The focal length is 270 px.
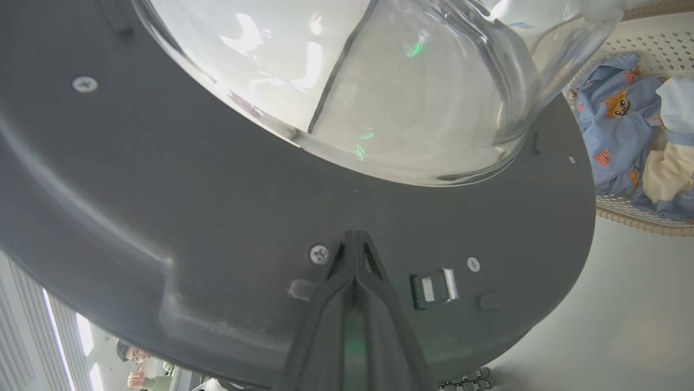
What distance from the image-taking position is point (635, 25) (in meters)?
0.324

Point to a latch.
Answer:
(436, 287)

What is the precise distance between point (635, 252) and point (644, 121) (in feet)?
0.607

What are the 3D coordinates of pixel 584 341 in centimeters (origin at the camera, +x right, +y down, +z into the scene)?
(38.3, 23.7, 41.8)

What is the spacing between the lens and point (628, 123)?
1.121 feet

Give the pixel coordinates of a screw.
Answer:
(318, 254)

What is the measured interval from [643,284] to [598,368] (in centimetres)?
14.7

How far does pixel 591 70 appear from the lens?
399 mm

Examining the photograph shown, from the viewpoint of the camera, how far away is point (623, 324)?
375 mm

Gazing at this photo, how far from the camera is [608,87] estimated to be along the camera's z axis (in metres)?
0.362

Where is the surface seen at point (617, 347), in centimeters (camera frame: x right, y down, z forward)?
(39.9, 22.7, 37.8)

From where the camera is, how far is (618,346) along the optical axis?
1.233 feet

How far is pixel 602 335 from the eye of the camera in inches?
15.66

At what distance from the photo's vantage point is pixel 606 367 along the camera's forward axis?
0.386m
